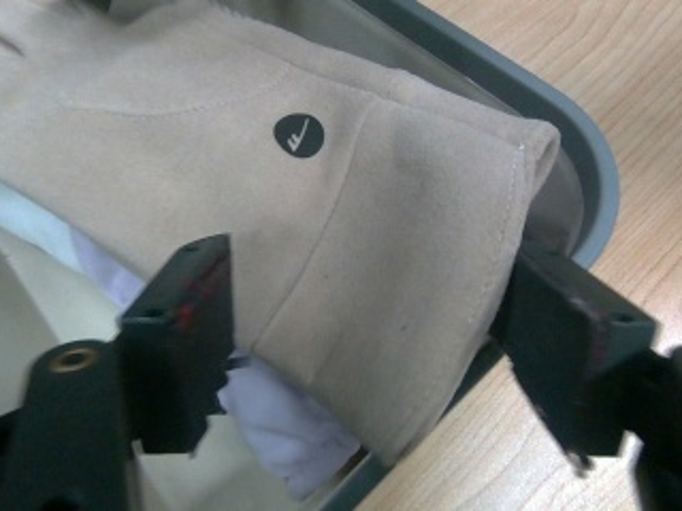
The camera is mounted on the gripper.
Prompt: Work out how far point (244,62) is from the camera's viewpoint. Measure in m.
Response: That's 0.13 m.

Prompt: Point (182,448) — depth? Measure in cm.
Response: 7 cm.

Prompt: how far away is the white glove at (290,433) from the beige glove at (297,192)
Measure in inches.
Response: Somewhere around 3 in.

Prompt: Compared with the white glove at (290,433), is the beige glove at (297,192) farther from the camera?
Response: No

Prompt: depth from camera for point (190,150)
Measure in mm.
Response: Looks like 121 mm.

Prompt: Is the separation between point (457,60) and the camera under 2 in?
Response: No

